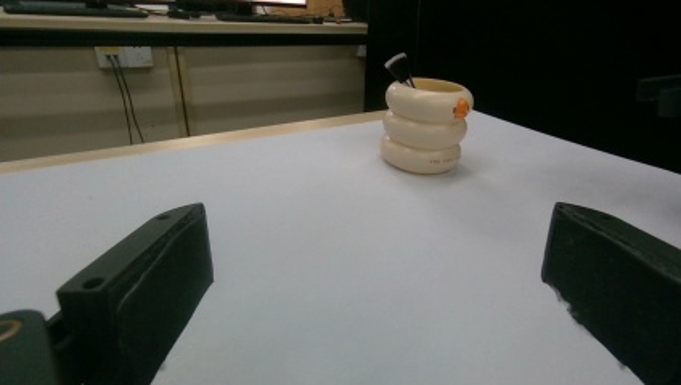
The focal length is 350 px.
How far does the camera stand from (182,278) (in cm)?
7.5

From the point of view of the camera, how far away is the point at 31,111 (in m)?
1.17

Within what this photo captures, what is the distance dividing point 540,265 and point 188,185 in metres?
0.34

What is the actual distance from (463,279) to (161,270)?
0.24 meters

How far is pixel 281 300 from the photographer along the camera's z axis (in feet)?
0.78

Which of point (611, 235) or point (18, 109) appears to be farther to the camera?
point (18, 109)

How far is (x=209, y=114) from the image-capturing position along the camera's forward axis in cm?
155.8

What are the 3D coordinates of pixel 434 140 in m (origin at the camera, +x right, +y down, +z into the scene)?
(0.107, -0.060, 0.397)

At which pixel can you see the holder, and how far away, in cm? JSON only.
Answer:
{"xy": [426, 124], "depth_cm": 39.3}

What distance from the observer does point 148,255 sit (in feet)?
0.21

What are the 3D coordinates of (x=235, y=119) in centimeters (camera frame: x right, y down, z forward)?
(-49.5, -34.6, 163.7)

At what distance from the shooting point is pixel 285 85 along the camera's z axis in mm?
1718

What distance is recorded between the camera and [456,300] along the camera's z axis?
0.25 meters

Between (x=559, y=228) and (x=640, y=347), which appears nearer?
(x=640, y=347)

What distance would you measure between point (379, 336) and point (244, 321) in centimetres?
8.5

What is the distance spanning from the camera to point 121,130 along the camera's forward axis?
135.6cm

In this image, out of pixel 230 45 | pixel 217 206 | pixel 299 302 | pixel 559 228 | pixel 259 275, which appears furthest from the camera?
pixel 230 45

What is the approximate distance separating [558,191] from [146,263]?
45.3cm
